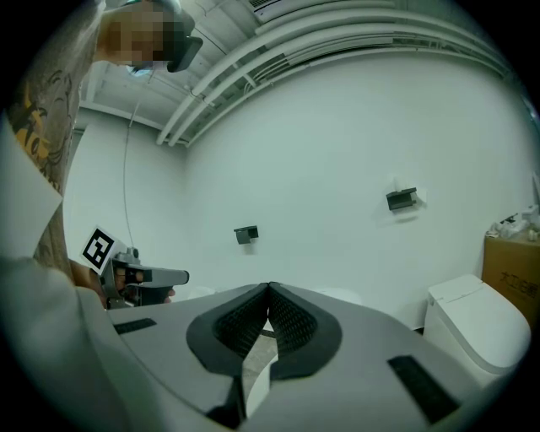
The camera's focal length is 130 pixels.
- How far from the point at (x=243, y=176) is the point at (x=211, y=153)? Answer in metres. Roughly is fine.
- The distance is about 0.73 m.
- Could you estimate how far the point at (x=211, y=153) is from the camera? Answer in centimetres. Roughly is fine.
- 145 cm.
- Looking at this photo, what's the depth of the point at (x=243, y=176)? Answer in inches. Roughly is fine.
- That's 46 in.
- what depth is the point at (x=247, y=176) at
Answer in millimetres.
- 1134 mm, roughly.
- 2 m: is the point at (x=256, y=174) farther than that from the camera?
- No
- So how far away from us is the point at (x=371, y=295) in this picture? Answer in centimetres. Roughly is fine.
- Roughly 62 cm from the viewpoint.
